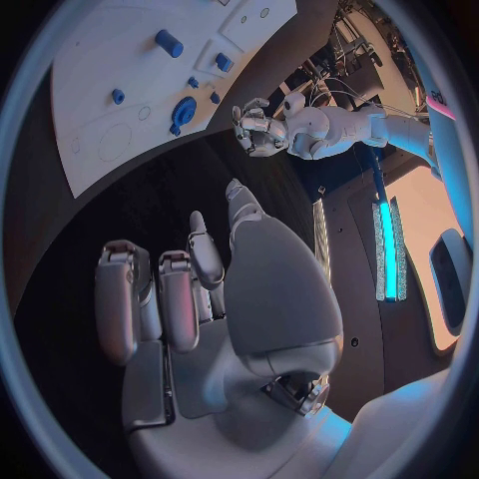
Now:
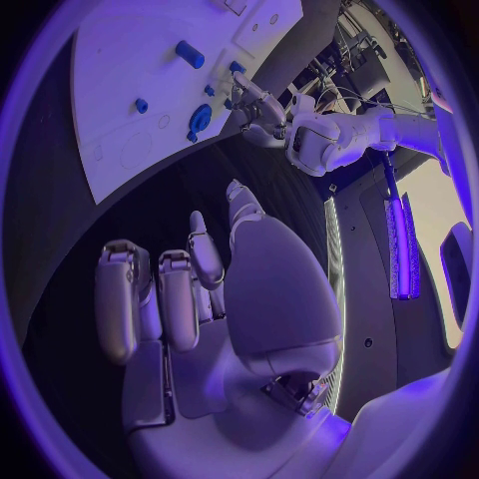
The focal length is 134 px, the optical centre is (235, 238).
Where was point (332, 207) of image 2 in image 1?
[321, 208]
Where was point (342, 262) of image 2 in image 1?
[329, 264]
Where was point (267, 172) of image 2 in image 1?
[256, 171]
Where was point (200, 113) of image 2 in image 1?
[183, 105]
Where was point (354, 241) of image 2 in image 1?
[342, 244]
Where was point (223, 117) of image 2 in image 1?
[209, 111]
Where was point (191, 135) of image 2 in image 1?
[173, 128]
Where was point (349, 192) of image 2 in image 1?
[338, 194]
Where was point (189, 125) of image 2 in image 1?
[171, 117]
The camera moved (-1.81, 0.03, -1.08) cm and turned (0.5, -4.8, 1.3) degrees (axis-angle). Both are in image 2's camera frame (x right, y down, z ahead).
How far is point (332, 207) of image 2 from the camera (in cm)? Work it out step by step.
Same point in image 1: (321, 208)
Lens distortion: too large to triangulate
Depth: about 226.6 cm
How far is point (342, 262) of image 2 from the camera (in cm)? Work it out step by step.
Same point in image 1: (329, 264)
Lens distortion: too large to triangulate
Depth: about 138.7 cm
